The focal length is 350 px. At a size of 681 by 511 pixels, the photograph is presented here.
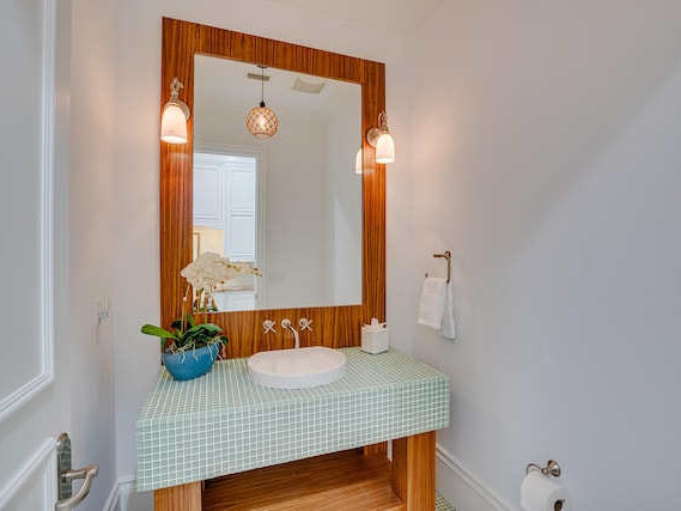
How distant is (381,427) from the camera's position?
4.78 ft

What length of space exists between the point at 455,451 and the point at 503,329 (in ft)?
2.55

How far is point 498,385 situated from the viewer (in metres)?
1.53

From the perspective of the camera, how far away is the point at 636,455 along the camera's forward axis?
101 cm

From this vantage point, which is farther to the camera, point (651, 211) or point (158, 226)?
point (158, 226)

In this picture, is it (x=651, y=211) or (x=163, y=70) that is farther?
(x=163, y=70)

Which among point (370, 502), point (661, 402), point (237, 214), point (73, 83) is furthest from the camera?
point (237, 214)

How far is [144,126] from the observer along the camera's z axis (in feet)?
5.63

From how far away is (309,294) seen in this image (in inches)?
78.0

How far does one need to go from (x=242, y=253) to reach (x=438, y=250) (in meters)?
1.08

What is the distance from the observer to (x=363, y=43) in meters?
2.10

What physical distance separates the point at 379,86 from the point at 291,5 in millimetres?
646

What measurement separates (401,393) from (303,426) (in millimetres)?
435

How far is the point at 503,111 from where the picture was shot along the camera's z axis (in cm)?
148

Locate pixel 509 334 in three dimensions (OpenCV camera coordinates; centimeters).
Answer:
(72, 34, 147)

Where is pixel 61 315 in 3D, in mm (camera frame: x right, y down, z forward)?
(-569, 122, 725)

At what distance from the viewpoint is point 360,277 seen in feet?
6.90

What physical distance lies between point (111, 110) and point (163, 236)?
0.62 metres

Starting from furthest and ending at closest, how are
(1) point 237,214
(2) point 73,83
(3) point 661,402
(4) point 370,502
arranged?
(1) point 237,214 → (4) point 370,502 → (2) point 73,83 → (3) point 661,402

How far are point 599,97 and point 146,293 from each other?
6.57 ft

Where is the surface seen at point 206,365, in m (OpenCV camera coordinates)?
(-0.59, 0.48, 1.54)

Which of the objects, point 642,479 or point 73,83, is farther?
point 73,83

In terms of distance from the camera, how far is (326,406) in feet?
4.49
